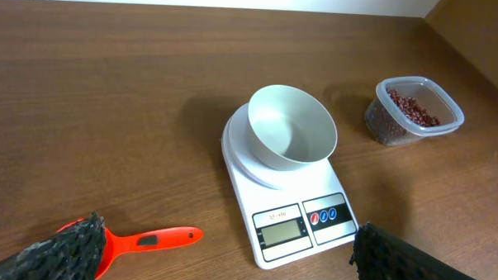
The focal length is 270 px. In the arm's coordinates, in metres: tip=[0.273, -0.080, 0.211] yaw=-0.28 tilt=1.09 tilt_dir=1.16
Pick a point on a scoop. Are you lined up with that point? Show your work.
Scoop: pixel (147, 238)
Going straight down, the gripper lands: below the image
Offset right in the image ≈ -0.042 m
Offset up in the image ≈ 0.050 m
Image right, in the arm's axes = (cos(yaw), sin(yaw)) = (cos(-0.28), sin(-0.28)) = (0.961, -0.276)
Image up, in the arm's axes = (-sin(yaw), cos(yaw)) = (0.276, 0.961)
Move = offset right * image right + offset up * image up = -0.042 * (0.961, -0.276) + 0.050 * (0.276, 0.961) = (-0.027, 0.060) m
Goal = tip + move = (0.273, -0.080) + (-0.027, 0.060) = (0.246, -0.020) m
Length of the move = sqrt((-0.027)^2 + 0.060^2) = 0.066 m
Lined up (within 0.02 m)? 0.066 >= 0.02, so no
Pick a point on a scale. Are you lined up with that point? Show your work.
Scale: pixel (300, 227)
Going straight down, the gripper lands: below the image
Offset right in the image ≈ 0.137 m
Offset up in the image ≈ 0.079 m
Image right, in the arm's axes = (cos(yaw), sin(yaw)) = (cos(-0.28), sin(-0.28)) = (0.961, -0.276)
Image up, in the arm's axes = (-sin(yaw), cos(yaw)) = (0.276, 0.961)
Move = offset right * image right + offset up * image up = 0.137 * (0.961, -0.276) + 0.079 * (0.276, 0.961) = (0.153, 0.038) m
Goal = tip + move = (0.273, -0.080) + (0.153, 0.038) = (0.426, -0.042) m
Length of the move = sqrt(0.153^2 + 0.038^2) = 0.158 m
Lined up (within 0.02 m)? 0.158 >= 0.02, so no
